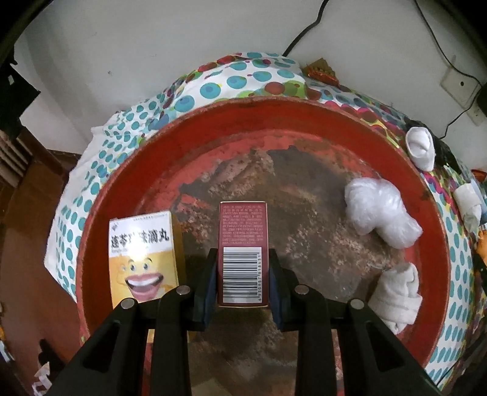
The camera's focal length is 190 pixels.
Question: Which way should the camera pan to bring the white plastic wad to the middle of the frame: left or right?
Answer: right

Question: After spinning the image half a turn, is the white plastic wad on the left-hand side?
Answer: yes

